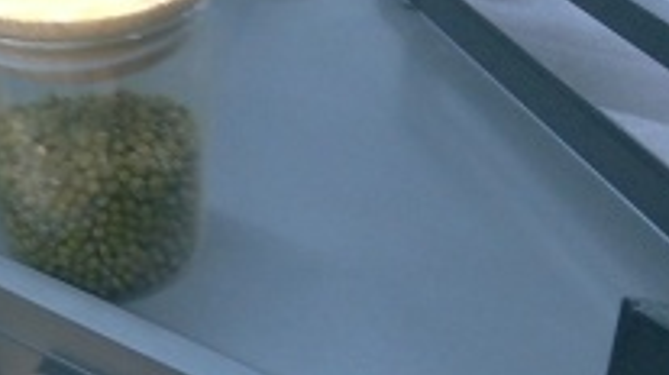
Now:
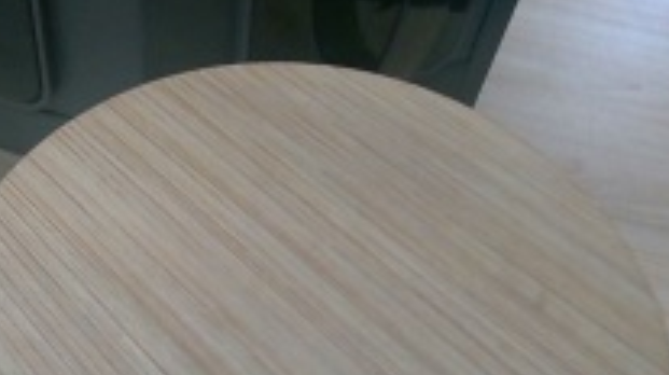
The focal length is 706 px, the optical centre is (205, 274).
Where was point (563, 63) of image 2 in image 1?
out of view
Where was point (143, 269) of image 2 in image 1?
out of view
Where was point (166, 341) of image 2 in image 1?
out of view
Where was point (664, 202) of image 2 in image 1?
out of view
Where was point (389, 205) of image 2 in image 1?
out of view
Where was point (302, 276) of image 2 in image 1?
out of view
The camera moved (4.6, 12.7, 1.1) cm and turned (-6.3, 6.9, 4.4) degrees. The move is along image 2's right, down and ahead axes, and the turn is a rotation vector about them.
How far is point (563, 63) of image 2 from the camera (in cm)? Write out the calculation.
Same point in image 1: out of view, so can't triangulate
Depth by eye ≈ 30.3 cm
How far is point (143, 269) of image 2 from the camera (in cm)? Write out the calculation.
Same point in image 1: out of view, so can't triangulate
Depth by eye ≈ 7.5 cm
